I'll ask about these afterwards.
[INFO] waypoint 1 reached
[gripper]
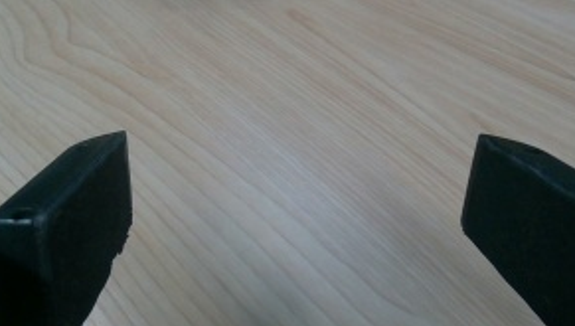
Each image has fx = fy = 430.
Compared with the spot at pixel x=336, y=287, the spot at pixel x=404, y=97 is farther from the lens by 0.055 meters.
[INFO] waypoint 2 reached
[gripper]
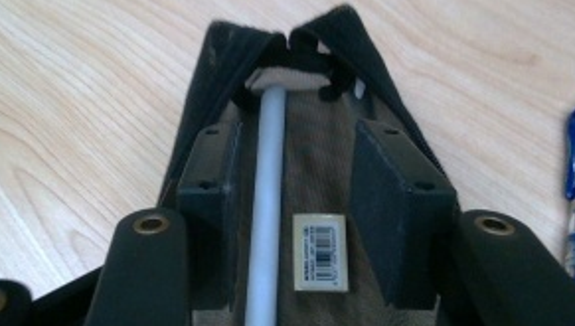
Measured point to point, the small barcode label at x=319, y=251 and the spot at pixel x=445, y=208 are 0.121 meters apart.
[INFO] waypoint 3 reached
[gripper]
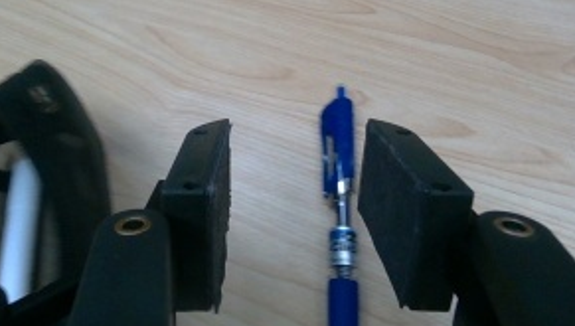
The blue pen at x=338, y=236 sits 0.173 meters from the camera.
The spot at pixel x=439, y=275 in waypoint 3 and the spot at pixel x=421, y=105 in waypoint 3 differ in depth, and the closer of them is the spot at pixel x=439, y=275 in waypoint 3.
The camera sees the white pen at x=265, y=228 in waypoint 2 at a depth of 0.193 meters.
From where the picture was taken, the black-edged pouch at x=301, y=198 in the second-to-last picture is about 0.206 meters away.
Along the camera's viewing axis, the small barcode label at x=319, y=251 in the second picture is 0.193 meters out.
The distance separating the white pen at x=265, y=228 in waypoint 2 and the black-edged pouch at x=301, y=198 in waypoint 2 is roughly 0.024 meters.
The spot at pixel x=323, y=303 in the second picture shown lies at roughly 0.189 meters from the camera.
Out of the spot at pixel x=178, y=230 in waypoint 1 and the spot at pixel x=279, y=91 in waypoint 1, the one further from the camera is the spot at pixel x=279, y=91 in waypoint 1.
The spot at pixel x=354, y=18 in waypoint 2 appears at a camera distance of 0.173 meters.
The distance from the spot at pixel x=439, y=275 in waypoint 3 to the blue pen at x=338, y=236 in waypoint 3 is 0.092 meters.
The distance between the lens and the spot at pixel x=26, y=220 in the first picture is 0.059 meters.
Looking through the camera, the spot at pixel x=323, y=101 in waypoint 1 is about 0.209 meters away.
